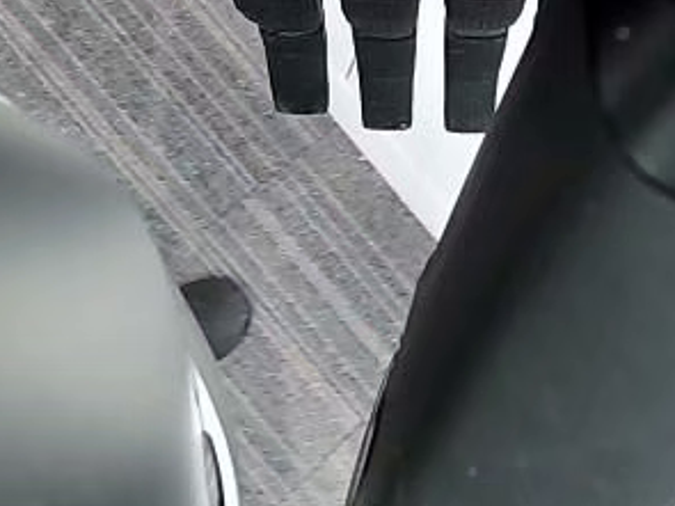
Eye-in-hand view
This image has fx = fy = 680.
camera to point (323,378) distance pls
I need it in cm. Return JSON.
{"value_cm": 61.2}
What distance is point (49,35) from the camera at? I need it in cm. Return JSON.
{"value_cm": 62.2}
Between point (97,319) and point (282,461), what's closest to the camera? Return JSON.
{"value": "point (97,319)"}
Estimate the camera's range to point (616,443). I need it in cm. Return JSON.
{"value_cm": 5.8}
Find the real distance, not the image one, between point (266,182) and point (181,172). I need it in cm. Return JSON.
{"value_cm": 7.3}
